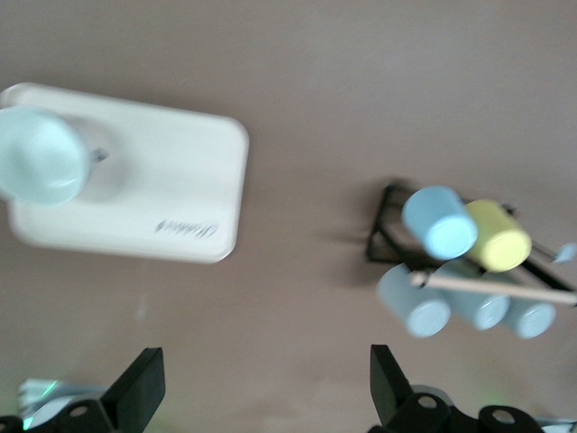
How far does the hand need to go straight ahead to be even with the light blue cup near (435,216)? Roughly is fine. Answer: about 256mm
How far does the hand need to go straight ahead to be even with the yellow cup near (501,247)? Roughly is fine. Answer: about 258mm
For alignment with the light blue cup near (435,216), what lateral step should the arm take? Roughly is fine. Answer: right by 182mm
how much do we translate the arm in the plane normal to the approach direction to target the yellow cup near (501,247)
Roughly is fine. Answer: right by 265mm / up by 7mm
